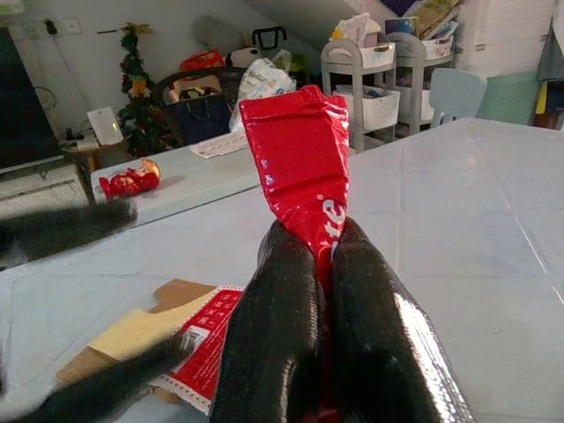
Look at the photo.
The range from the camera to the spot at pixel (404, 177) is 455 millimeters.
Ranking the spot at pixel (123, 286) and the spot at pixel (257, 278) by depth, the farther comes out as the spot at pixel (123, 286).
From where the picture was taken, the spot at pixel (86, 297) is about 298 millimeters away.
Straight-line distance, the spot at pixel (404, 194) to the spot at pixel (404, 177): 49 millimeters.
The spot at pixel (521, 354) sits 209 millimeters from the camera.
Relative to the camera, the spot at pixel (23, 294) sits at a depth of 308 millimeters.
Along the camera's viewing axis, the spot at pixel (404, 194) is 414 millimeters out.
